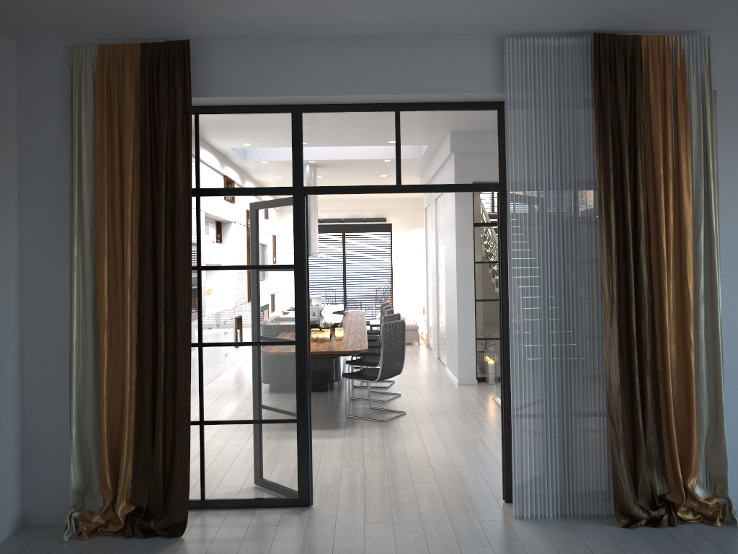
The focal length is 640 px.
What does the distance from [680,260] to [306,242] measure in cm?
240

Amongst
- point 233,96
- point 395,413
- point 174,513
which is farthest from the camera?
point 395,413

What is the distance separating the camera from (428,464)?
5.15 meters

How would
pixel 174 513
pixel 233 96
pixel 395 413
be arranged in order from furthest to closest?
pixel 395 413, pixel 233 96, pixel 174 513

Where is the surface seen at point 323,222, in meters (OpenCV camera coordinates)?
(-1.19, -0.99, 16.82)

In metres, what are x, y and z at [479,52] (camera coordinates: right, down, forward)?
(0.71, -1.34, 4.11)

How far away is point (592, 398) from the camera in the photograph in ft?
13.3

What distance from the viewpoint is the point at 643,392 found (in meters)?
3.98

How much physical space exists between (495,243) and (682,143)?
15.4 ft

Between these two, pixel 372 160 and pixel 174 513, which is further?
pixel 372 160

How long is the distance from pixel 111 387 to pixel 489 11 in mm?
3216

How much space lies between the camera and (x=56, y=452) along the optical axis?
4059 millimetres

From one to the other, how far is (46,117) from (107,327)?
1404mm

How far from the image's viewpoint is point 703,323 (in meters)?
4.02

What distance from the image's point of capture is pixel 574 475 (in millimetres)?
4037

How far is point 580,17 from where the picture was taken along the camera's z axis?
12.6 ft

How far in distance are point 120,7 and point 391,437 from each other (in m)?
4.21

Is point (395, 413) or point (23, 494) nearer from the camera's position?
point (23, 494)

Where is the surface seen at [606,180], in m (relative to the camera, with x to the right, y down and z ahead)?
(1.47, -0.49, 3.96)

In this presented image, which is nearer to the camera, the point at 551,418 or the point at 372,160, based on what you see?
the point at 551,418

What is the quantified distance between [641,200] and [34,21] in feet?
12.5

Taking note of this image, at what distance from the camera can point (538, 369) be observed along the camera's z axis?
13.3ft

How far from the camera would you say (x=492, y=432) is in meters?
6.08
